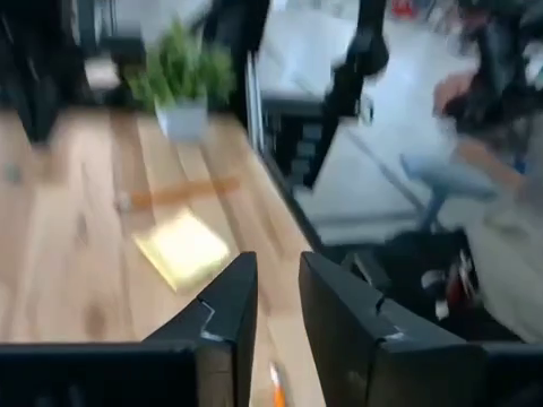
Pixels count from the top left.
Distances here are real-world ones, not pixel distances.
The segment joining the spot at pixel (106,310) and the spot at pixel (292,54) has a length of 370.3 cm.
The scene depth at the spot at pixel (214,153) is 58.3 cm.
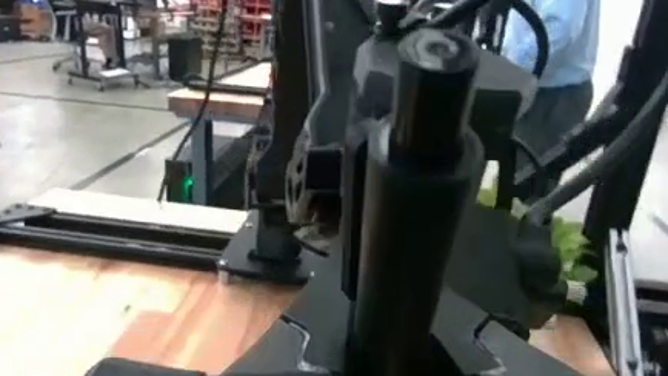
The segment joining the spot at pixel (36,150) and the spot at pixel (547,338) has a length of 368.7 cm.
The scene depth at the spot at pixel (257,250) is 62.7 cm.
